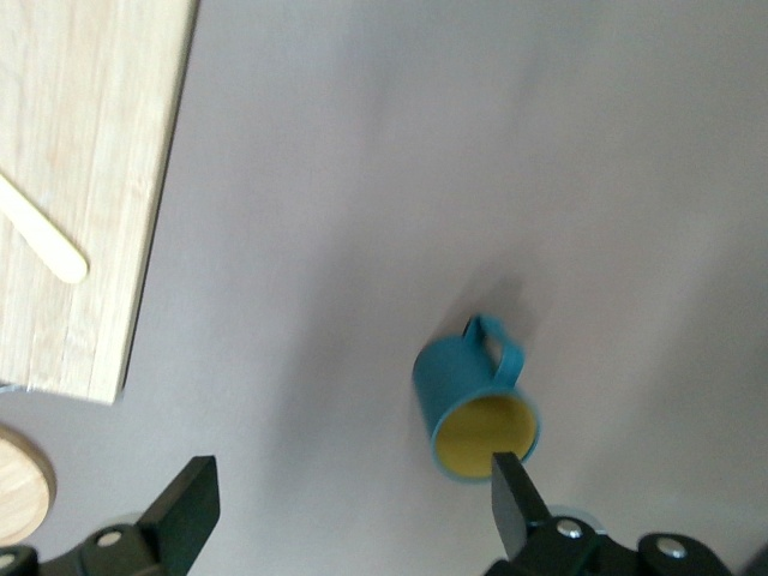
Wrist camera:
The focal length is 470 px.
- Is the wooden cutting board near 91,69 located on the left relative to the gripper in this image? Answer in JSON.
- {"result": true}
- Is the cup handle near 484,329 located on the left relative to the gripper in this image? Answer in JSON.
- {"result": false}
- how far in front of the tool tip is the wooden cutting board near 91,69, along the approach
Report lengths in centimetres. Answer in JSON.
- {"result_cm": 14.6}
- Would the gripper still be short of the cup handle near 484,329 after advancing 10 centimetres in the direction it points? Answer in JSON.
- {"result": true}
